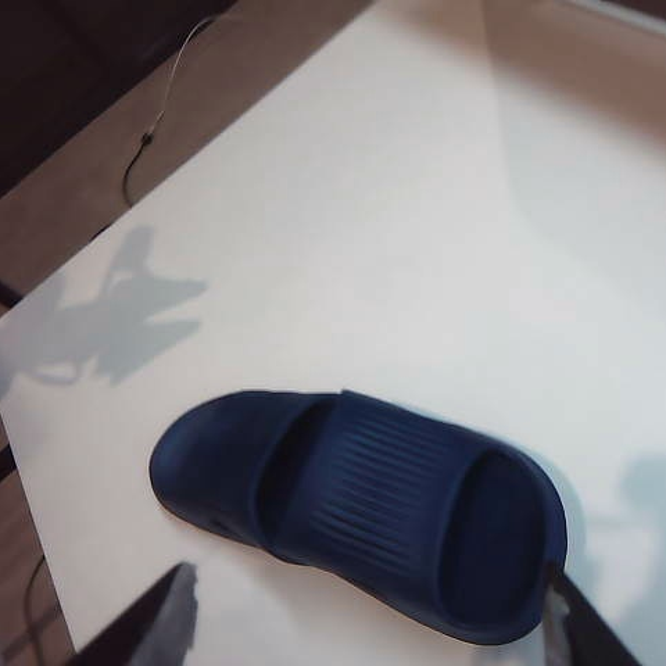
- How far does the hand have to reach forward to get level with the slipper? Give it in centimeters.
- Looks like 18.5 cm.
